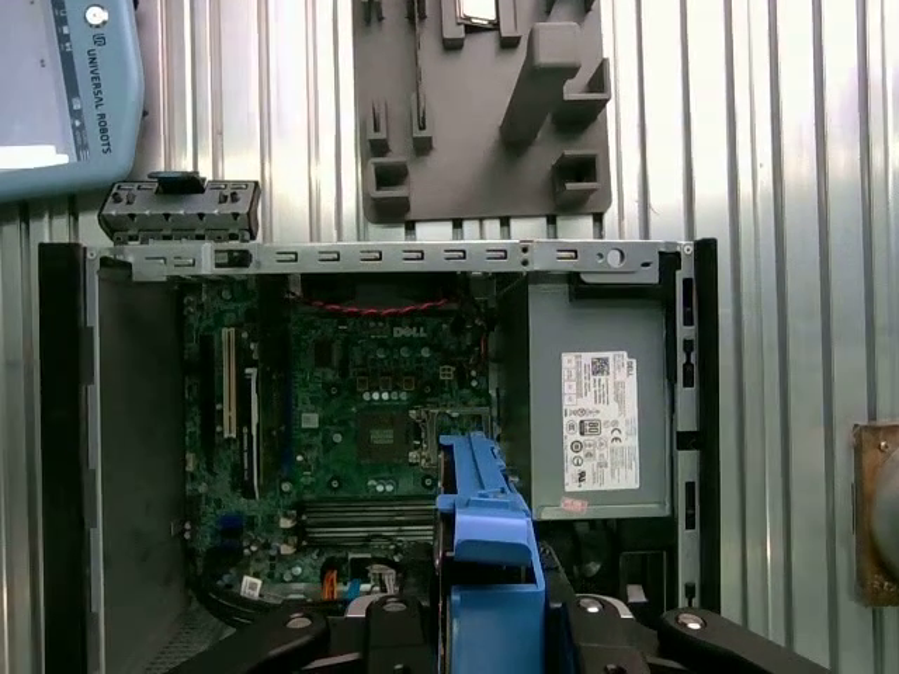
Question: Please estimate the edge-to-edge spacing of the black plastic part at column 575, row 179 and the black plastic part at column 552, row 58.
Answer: 2.2cm.

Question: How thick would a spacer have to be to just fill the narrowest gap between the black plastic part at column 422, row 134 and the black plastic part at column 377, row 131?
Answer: 1.8cm.

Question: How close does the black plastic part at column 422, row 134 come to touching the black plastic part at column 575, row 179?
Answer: 9.8cm.

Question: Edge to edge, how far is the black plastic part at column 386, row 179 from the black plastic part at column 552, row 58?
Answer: 7.8cm.

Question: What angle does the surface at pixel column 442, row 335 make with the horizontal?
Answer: 2 degrees.

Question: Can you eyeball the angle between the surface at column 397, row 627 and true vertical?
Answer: 2 degrees.

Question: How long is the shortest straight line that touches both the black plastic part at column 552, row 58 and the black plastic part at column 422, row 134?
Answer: 5.3cm.

